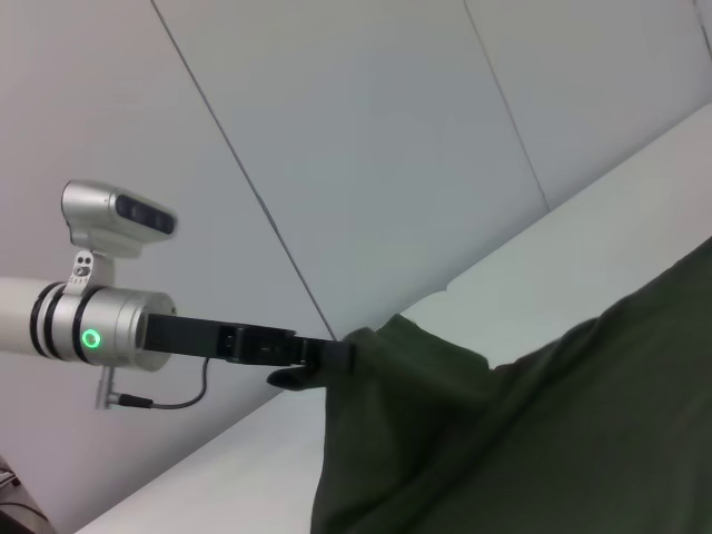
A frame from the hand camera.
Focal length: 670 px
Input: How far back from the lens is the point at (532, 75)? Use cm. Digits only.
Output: 96.2
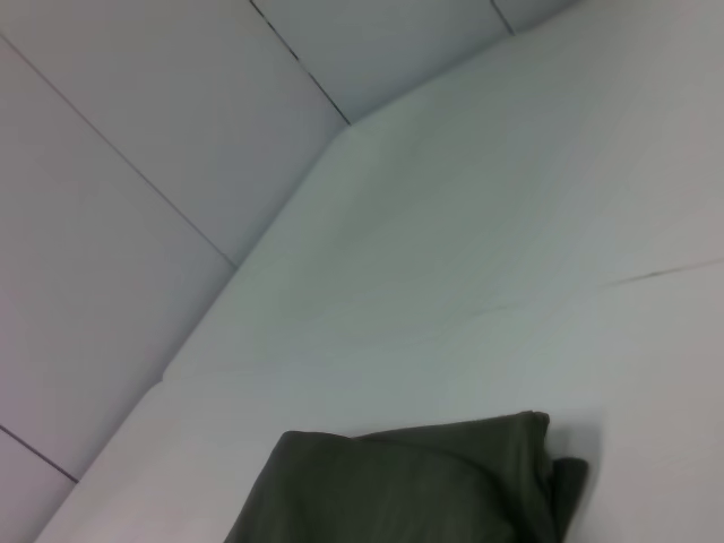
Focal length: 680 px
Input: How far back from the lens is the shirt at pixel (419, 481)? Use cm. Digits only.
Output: 39.3
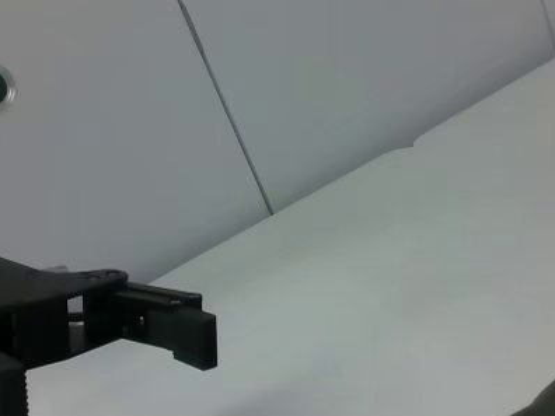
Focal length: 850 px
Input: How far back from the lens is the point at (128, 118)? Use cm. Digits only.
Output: 82.0
